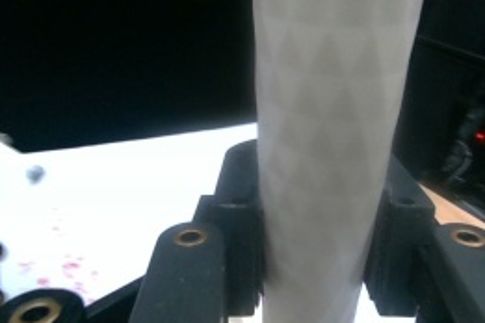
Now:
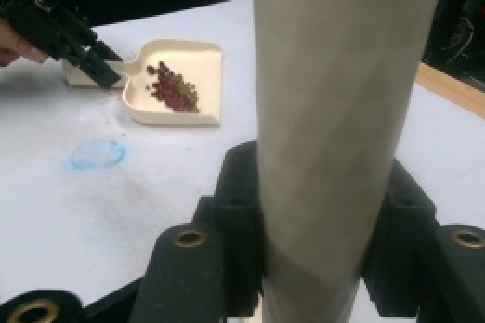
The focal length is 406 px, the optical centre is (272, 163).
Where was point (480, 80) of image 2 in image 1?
[472, 206]
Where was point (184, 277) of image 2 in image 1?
on the gripper
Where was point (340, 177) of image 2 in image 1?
moved
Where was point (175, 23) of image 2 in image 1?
[175, 158]
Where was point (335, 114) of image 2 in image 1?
moved
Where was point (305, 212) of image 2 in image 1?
moved
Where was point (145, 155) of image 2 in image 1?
out of view
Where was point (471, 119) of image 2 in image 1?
out of view
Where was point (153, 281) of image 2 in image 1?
on the gripper
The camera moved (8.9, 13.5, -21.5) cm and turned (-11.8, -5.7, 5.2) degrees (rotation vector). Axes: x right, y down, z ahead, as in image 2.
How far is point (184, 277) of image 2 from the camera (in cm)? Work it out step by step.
Same point in image 1: it moves with the camera, so can't triangulate
Depth ≈ 6.1 cm
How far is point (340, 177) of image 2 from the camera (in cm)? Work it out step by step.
Same point in image 1: it moved, so can't triangulate
Depth ≈ 6.8 cm
